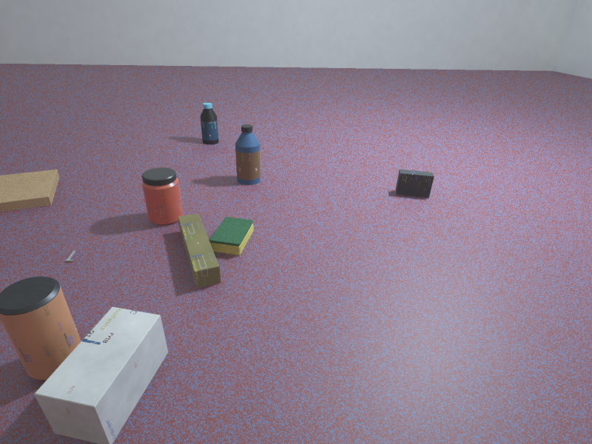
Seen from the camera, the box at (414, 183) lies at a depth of ninety-five centimetres.
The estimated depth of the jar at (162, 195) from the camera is seventy-six centimetres.
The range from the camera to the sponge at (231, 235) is seventy-two centimetres.
